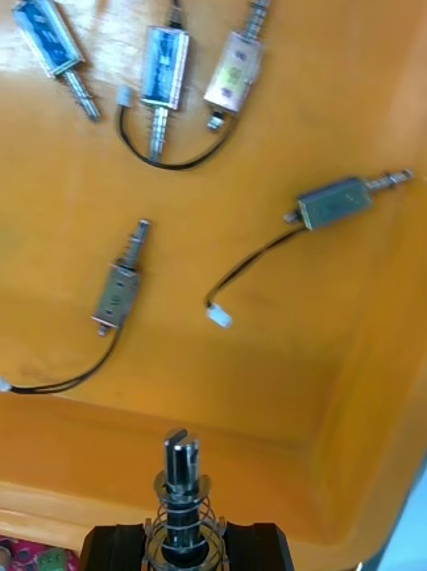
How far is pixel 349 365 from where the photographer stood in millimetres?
263

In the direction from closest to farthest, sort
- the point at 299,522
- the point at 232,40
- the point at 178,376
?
the point at 232,40 → the point at 299,522 → the point at 178,376

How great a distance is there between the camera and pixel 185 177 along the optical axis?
239 mm

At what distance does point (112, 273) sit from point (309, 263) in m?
0.094

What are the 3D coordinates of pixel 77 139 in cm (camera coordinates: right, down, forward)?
(-6.2, -6.6, 23.3)

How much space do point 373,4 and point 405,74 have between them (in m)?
0.031

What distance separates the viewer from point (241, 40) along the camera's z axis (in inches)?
8.25

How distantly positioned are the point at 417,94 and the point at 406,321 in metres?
0.099

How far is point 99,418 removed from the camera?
0.271 metres

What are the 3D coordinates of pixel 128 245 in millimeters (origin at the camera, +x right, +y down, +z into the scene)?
(-41, -19, 249)

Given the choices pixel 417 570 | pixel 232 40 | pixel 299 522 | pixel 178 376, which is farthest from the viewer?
pixel 417 570

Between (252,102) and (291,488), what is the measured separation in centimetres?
18.5

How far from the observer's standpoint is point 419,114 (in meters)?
0.232

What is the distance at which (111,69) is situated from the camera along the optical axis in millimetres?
224

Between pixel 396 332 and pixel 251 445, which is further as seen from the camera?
pixel 251 445

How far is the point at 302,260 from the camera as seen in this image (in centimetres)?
25.3

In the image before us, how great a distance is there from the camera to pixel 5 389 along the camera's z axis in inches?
9.71

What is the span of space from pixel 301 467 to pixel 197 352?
3.27 inches

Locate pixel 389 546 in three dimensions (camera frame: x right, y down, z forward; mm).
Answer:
(105, 156, 309)

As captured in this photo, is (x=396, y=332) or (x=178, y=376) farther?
(x=178, y=376)

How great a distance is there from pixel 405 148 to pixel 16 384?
0.226 meters

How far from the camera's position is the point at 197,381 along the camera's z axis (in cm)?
27.3

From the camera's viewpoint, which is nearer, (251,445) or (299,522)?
(299,522)
